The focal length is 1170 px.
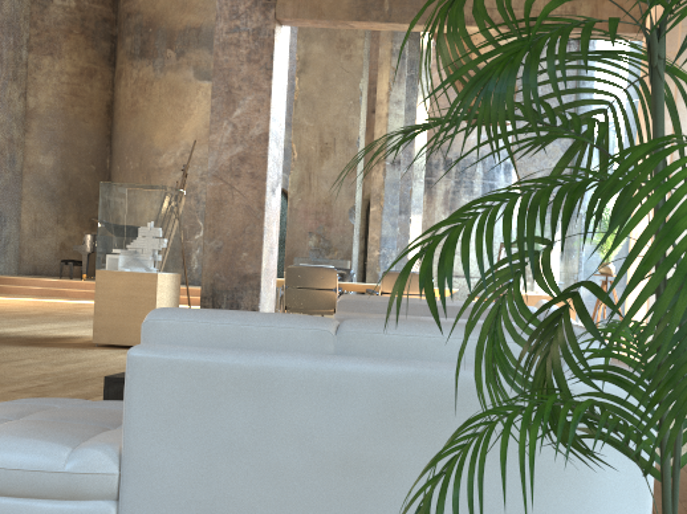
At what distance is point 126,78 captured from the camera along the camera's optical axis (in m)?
26.9

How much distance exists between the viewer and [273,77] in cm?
1189

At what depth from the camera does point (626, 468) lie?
281 centimetres

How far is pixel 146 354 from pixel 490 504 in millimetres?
951

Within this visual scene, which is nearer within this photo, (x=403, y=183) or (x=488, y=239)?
(x=488, y=239)

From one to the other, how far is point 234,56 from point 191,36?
14.4 meters

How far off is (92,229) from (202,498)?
2521 centimetres

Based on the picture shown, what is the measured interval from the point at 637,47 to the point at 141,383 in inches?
59.4

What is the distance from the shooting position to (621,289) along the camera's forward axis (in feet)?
143

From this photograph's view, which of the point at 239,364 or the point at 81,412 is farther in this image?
the point at 81,412

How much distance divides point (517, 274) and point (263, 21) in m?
10.1

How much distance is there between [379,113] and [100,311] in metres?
7.84

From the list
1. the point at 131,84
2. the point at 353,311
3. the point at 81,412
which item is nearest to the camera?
the point at 81,412

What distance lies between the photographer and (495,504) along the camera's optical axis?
9.37ft

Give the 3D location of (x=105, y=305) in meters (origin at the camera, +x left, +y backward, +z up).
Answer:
(2.21, -11.08, -0.46)

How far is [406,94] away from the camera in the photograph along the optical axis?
19.6 m

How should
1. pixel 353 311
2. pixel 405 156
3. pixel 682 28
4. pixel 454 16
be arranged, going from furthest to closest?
pixel 405 156, pixel 682 28, pixel 353 311, pixel 454 16

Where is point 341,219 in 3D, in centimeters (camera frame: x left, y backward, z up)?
(2, -1874, 60)

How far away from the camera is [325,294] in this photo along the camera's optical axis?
1389cm

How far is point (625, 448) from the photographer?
6.82 ft

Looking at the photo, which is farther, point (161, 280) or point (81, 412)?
point (161, 280)

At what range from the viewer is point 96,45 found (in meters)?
27.5

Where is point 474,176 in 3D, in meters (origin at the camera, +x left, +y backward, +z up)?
(-2.80, -24.91, 1.71)
